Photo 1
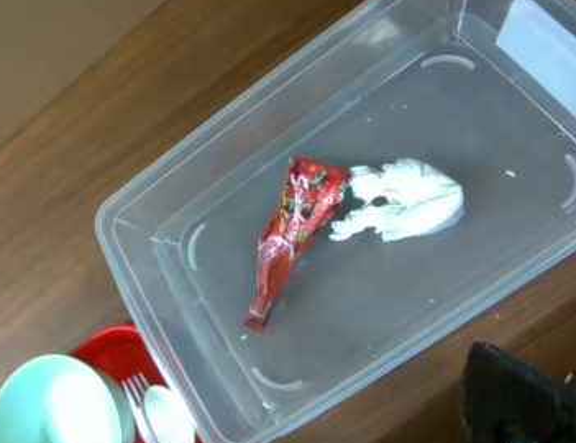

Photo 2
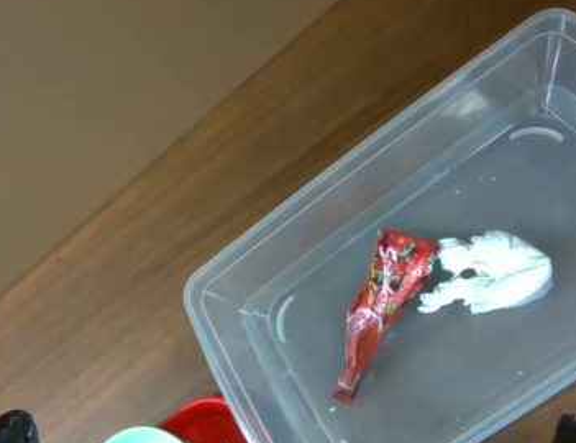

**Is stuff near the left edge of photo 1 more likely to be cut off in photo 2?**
no

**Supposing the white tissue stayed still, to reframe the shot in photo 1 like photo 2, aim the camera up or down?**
up

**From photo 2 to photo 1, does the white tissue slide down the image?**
no

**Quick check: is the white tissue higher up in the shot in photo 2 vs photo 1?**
no

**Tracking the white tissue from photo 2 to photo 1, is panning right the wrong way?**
yes

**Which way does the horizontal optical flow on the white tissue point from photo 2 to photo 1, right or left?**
left

